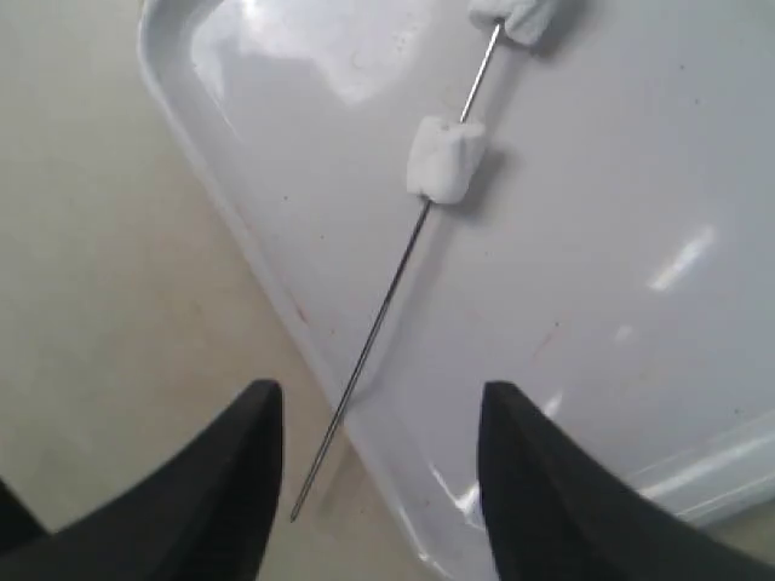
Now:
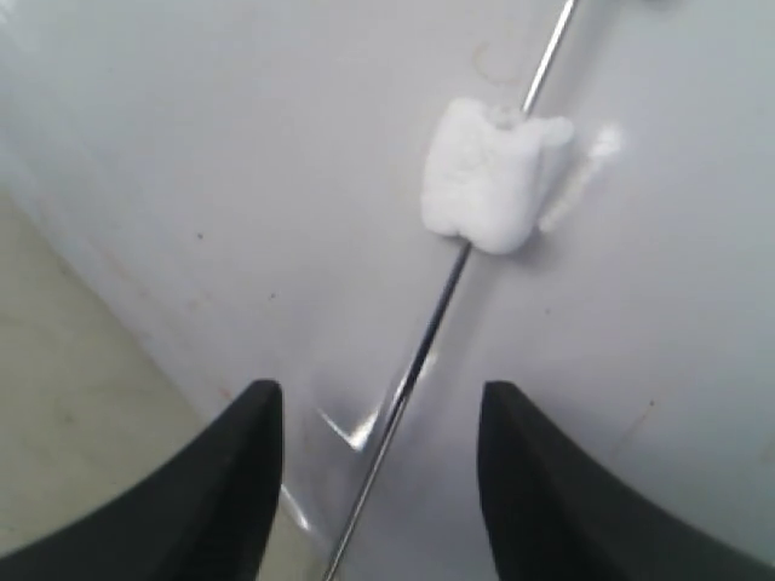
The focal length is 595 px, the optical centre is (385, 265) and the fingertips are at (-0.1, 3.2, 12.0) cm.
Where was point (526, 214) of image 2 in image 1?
[457, 177]
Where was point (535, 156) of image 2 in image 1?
[458, 142]
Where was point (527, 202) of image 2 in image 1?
[457, 169]
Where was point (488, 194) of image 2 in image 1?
[436, 166]
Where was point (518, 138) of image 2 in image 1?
[451, 133]
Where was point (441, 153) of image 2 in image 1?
[416, 148]
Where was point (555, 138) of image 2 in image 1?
[471, 133]
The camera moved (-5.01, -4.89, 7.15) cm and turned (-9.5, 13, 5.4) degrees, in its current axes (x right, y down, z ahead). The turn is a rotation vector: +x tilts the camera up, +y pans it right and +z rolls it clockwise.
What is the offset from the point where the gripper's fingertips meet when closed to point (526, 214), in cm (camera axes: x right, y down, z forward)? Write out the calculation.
Match in image 1: (457, 177)
Lens distortion: small
Without the rotation = (457, 177) rotated by (9.5, -13, -5.4) degrees = (308, 72)
Shift in x = 308 - 526 = -218 px
Pixels from centre = 308 - 385 = -77 px
Depth = (focal length * move right - pixels from centre * move ahead) / shift = (595 * (-5.01) - (-77) * 7.15) / (-218) = (-2980.95 - (-550.55)) / (-218) = -2430.4 / (-218) = 11.1 cm
Right of the camera = (x - centre x) * depth / focal length = (526 - 385) * 11.1 / 595 = 2.6 cm
Down from the camera = (y - centre y) * depth / focal length = (214 - 265) * 11.1 / 595 = -1.0 cm
Offset = (right, down, depth) - fingertips = (2.6, -1.0, 11.1) - (-0.1, 3.2, 12.0) = (2.7, -4.2, -0.9) cm
Would closing now pinch that exact spot? no
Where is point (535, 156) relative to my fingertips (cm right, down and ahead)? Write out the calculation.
Match in image 1: (458, 142)
Lens distortion: small
Without the rotation = (458, 142) rotated by (9.5, -13, -5.4) degrees = (305, 34)
Shift in x = 305 - 535 = -230 px
Pixels from centre = 305 - 385 = -80 px
Depth = (focal length * move right - pixels from centre * move ahead) / shift = (595 * (-5.01) - (-80) * 7.15) / (-230) = (-2980.95 - (-572)) / (-230) = -2408.95 / (-230) = 10.5 cm
Right of the camera = (x - centre x) * depth / focal length = (535 - 385) * 10.5 / 595 = 2.6 cm
Down from the camera = (y - centre y) * depth / focal length = (156 - 265) * 10.5 / 595 = -1.9 cm
Offset = (right, down, depth) - fingertips = (2.6, -1.9, 10.5) - (-0.1, 3.2, 12.0) = (2.7, -5.1, -1.5) cm
Would closing now pinch that exact spot? no
